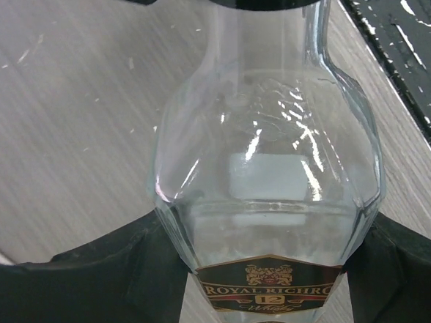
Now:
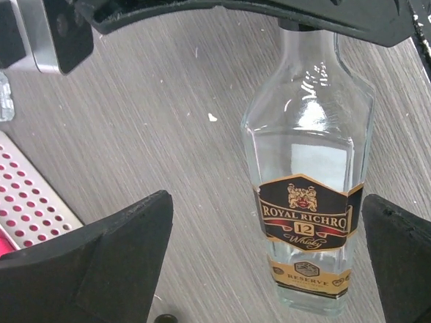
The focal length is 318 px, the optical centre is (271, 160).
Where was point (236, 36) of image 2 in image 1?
[171, 40]
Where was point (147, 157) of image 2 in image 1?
[93, 185]
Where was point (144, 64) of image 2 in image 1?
[74, 83]
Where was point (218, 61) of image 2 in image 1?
[156, 69]
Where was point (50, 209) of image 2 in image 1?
out of view
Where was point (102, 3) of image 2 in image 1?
moved
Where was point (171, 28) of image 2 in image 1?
[100, 41]
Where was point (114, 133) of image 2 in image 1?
[52, 165]
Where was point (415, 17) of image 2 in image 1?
out of view
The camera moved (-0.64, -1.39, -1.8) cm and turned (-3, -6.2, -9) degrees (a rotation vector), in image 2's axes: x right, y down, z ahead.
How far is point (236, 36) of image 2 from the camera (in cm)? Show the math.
Same point in image 1: (171, 40)
Lens distortion: small
Corrected for the turn = (171, 40) rotated by (3, 6.2, 9) degrees = (227, 12)
Parallax in y = 12 − 36 = -24 px
Pixels from centre = 12 − 160 = -148 px
Depth = (focal length × move down − pixels from centre × move ahead) ÷ parallax = (318 × (-1.39) − (-148) × (-1.8)) ÷ (-24) = (-442.02 − 266.4) ÷ (-24) = -708.42 ÷ (-24) = 29.5 cm
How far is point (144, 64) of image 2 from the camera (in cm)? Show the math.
Same point in image 1: (74, 83)
Lens distortion: small
Corrected for the turn = (74, 83) rotated by (3, 6.2, 9) degrees = (131, 44)
Parallax in y = 44 − 64 = -20 px
Pixels from centre = 44 − 160 = -116 px
Depth = (focal length × move down − pixels from centre × move ahead) ÷ parallax = (318 × (-1.39) − (-116) × (-1.8)) ÷ (-20) = (-442.02 − 208.8) ÷ (-20) = -650.82 ÷ (-20) = 32.5 cm
